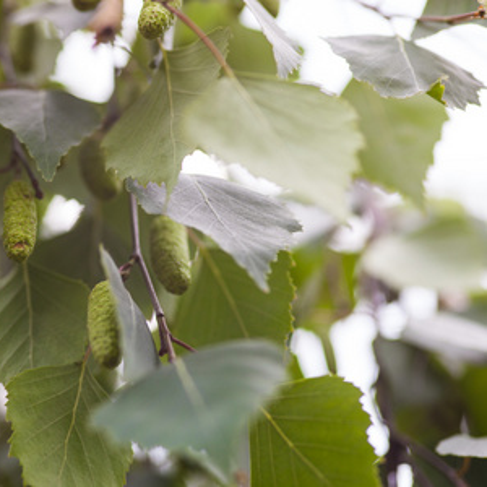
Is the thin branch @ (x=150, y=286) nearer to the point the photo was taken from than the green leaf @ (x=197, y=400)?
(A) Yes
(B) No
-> (B)
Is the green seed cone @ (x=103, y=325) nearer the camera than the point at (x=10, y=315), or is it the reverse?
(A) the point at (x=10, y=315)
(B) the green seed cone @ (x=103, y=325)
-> (B)
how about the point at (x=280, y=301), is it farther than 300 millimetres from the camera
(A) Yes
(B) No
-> (A)
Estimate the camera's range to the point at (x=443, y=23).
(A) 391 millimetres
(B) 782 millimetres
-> (A)
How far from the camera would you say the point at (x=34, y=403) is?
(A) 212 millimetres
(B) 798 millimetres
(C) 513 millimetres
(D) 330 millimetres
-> (D)
